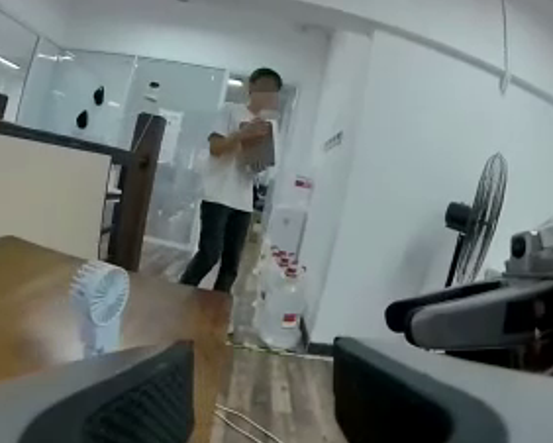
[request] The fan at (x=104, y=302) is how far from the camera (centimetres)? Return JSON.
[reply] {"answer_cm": 29.6}
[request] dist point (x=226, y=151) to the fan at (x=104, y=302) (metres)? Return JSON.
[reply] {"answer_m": 1.449}
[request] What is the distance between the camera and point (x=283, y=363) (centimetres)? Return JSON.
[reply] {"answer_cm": 170.0}
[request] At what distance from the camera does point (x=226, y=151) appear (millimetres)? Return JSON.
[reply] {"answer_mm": 1654}
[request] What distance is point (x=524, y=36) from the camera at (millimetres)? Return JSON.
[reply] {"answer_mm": 1626}
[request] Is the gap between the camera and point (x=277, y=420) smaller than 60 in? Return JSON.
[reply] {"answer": true}
